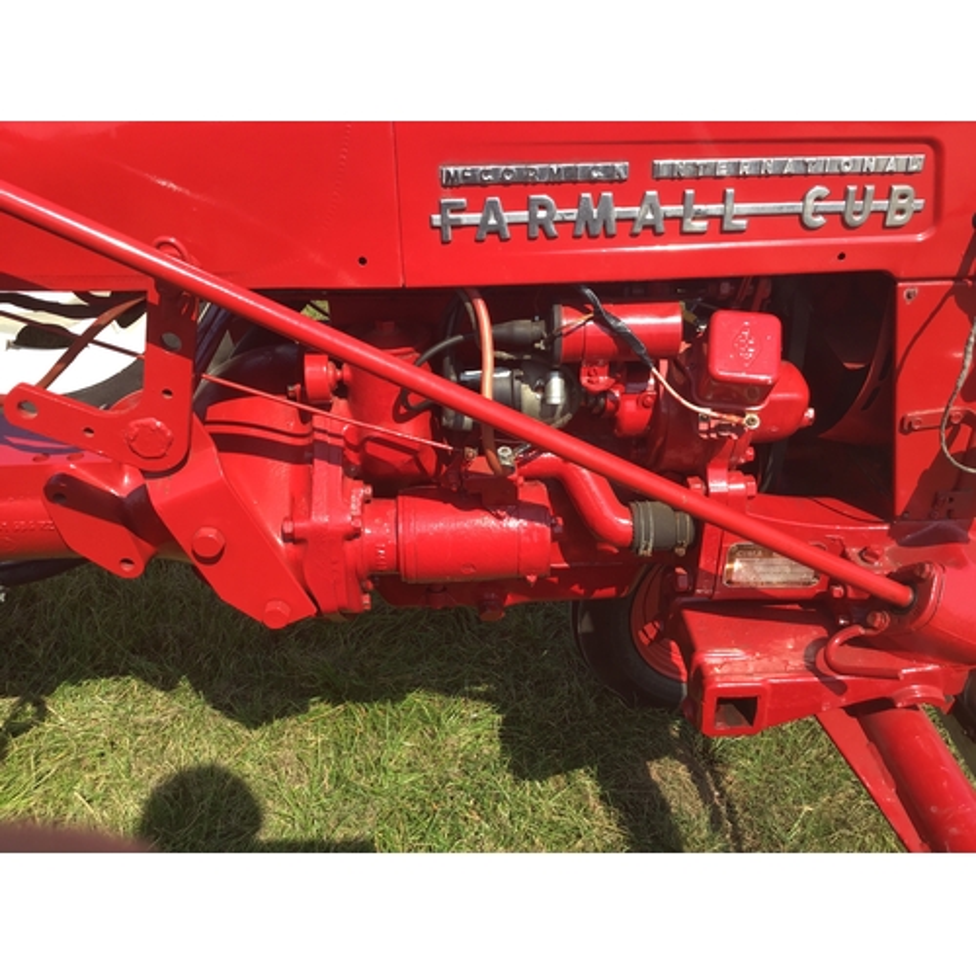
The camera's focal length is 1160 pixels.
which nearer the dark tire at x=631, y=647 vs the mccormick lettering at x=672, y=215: mccormick lettering
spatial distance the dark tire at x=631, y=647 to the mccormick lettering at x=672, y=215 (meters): 0.91
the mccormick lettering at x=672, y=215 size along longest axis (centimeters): 62
